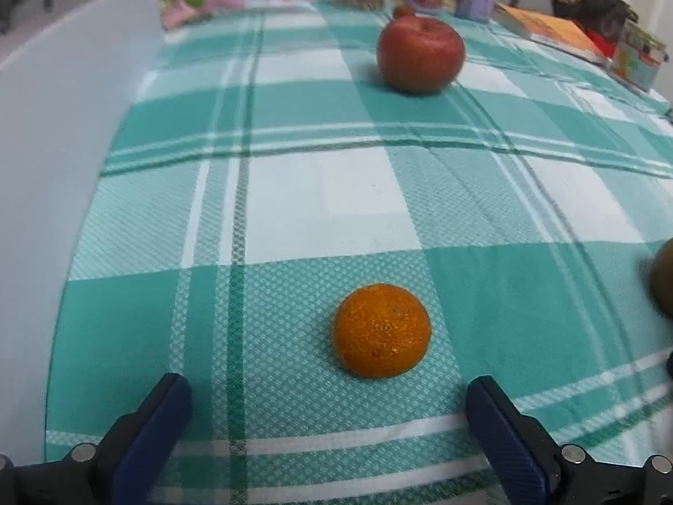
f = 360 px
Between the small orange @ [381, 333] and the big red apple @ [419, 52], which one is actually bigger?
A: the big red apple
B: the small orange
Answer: A: the big red apple
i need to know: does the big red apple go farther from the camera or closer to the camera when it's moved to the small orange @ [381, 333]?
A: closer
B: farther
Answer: A: closer
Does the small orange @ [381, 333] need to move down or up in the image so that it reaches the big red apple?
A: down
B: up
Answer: B: up
